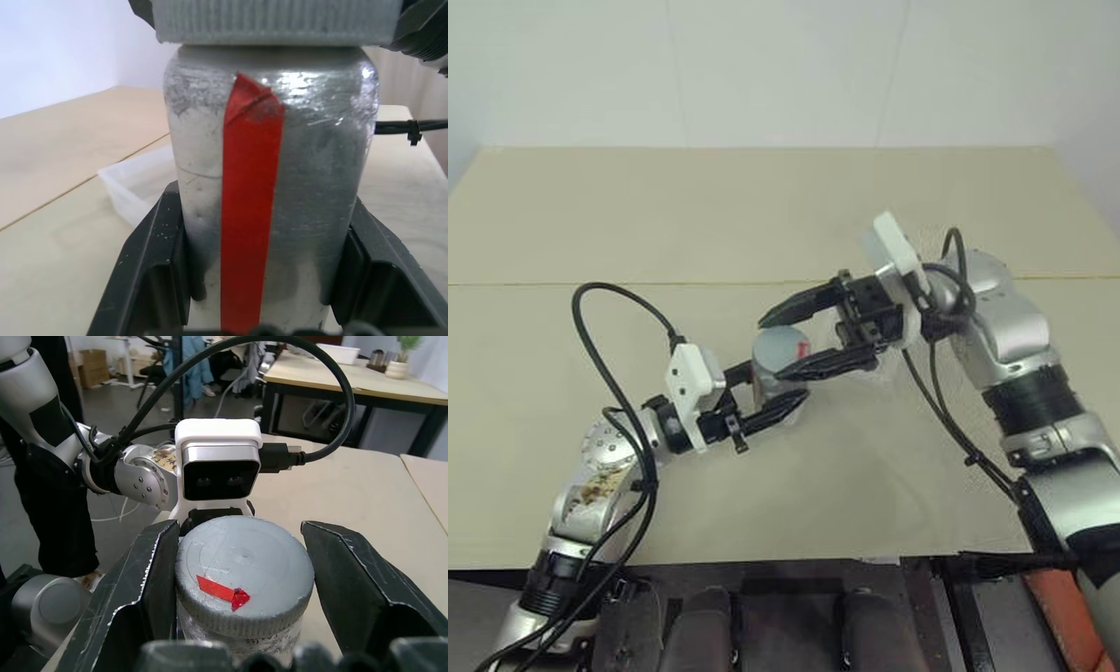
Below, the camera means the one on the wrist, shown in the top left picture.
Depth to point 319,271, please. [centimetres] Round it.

About 6 cm.

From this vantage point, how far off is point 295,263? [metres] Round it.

About 0.06 m.

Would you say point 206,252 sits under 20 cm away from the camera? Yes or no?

Yes.

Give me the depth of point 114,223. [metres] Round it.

About 0.25 m.

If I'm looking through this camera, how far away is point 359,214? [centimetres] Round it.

About 7 cm.

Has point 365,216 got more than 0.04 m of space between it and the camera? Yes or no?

Yes.

